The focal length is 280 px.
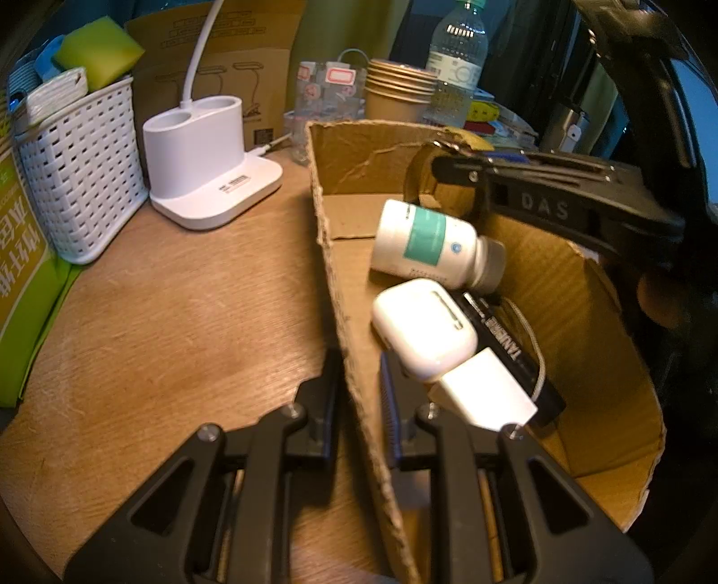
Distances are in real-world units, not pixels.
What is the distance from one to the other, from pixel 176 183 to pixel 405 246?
0.577 ft

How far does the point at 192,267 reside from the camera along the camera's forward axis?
0.153 metres

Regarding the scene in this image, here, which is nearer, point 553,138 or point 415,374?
point 415,374

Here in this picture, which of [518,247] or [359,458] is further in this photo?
[518,247]

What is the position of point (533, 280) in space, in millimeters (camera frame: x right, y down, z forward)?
(103, -6, 136)

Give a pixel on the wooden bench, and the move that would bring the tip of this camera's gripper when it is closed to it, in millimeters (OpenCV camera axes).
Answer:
(180, 314), offset (-98, -21, 1)

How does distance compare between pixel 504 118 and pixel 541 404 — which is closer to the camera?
pixel 541 404

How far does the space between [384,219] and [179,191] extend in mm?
160

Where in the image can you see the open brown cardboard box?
[341, 287]

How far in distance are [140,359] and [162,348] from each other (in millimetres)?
16

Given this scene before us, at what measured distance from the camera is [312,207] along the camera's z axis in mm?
207

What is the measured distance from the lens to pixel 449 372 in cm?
11.4

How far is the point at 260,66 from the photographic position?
0.185 meters

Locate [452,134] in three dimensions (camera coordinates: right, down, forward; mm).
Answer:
(78, -127, 189)

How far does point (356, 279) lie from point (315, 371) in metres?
0.062

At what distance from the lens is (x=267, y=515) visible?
4.2cm

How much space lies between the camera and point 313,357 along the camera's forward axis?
0.134 meters

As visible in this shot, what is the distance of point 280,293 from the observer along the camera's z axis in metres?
0.153

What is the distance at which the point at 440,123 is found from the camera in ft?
0.870
